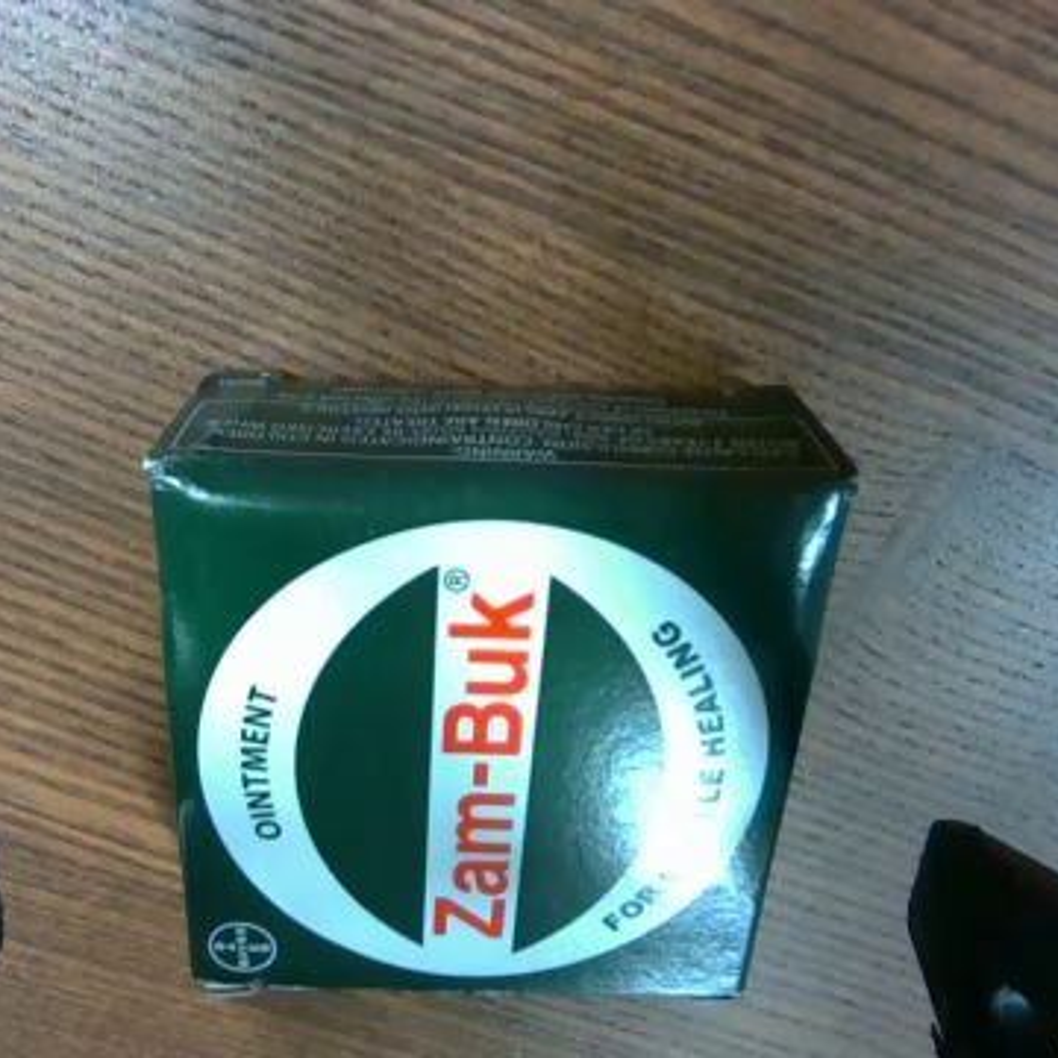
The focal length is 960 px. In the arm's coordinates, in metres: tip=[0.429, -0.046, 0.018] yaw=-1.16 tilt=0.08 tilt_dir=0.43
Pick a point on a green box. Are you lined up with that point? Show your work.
Green box: at (495, 577)
Spot straight below the gripper: (449, 843)
Gap right in the image ≈ 0.004 m
Gap up in the image ≈ 0.031 m
Image right, in the arm's axes = (cos(yaw), sin(yaw)) = (cos(-1.16), sin(-1.16)) = (0.399, -0.917)
Image up, in the arm's axes = (-sin(yaw), cos(yaw)) = (0.917, 0.399)
Move = gap right * image right + gap up * image up = 0.004 * (0.399, -0.917) + 0.031 * (0.917, 0.399) = (0.030, 0.009) m
Goal = tip + move = (0.429, -0.046) + (0.030, 0.009) = (0.459, -0.037) m
Distance to move = sqrt(0.030^2 + 0.009^2) = 0.031 m
Lined up (within 0.02 m)? 0.031 >= 0.02, so no
